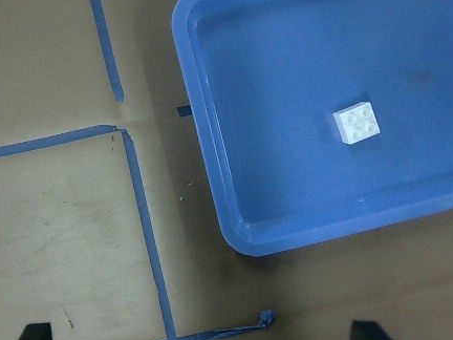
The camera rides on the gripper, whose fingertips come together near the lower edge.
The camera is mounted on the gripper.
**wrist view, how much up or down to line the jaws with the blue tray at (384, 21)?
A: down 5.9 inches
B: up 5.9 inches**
B

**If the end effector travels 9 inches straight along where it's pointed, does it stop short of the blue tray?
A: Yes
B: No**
A

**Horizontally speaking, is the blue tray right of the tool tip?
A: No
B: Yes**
B

